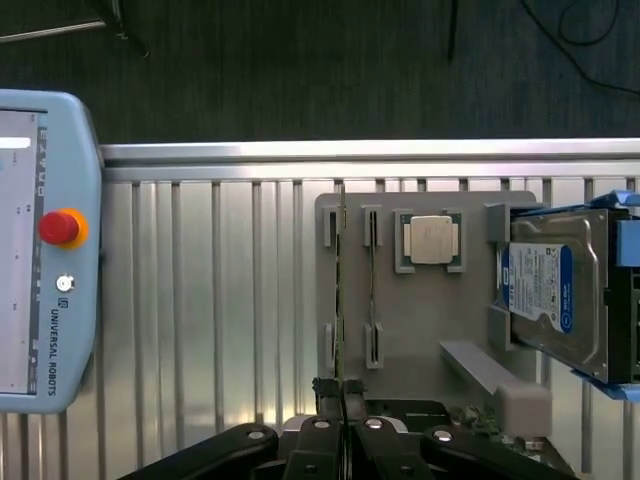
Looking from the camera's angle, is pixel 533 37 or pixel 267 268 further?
pixel 533 37

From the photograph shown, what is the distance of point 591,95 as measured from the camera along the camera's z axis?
121.7cm

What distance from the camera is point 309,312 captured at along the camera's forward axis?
381 mm

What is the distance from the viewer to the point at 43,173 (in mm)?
355

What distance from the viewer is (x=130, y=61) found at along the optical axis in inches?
47.88

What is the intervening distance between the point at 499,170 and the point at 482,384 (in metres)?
0.206

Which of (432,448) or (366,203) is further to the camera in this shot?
(366,203)

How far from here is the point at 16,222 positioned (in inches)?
14.10

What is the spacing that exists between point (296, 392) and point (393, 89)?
1.066m

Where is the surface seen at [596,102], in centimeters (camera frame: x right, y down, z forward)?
(86.7, -44.5, 121.7)

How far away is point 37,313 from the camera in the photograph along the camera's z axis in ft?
1.178

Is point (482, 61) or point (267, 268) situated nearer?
point (267, 268)

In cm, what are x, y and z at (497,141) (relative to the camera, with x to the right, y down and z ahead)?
(17.1, -9.9, 37.7)

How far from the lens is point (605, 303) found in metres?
0.223

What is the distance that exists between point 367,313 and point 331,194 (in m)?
0.118

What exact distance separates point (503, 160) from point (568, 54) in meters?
1.147

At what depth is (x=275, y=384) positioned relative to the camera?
1.260 feet

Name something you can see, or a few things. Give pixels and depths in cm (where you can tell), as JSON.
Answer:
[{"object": "square silver CPU", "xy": [433, 240], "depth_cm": 35.7}, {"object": "grey fixture", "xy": [421, 320], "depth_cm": 37.2}, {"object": "slatted metal table", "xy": [221, 299], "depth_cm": 38.5}, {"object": "ram", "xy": [340, 291]}, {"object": "hard drive", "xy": [550, 291], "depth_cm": 27.6}, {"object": "teach pendant", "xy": [45, 250], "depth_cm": 35.4}]
